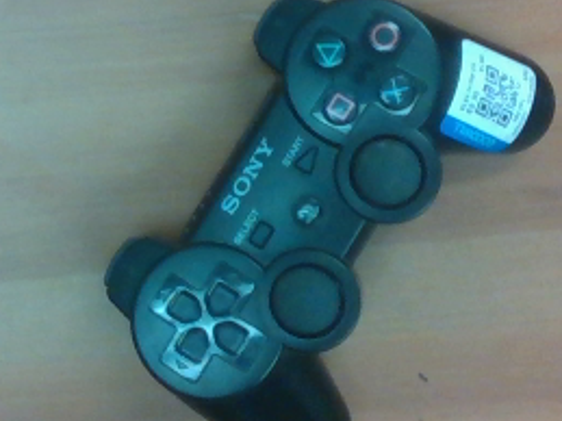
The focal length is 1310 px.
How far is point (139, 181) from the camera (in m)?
0.41
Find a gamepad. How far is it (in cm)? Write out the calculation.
Pixel: (235, 304)
Edges: (194, 409), (437, 21)
Apparent size = √((437 − 194)² + (409 − 21)²) = 458 px
Physical size ≈ 13.0 cm
Depth = focal length × physical size ÷ apparent size = 1310 × 13.0 ÷ 458 = 37.2 cm
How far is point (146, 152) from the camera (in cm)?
41.4
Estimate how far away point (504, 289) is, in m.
0.41
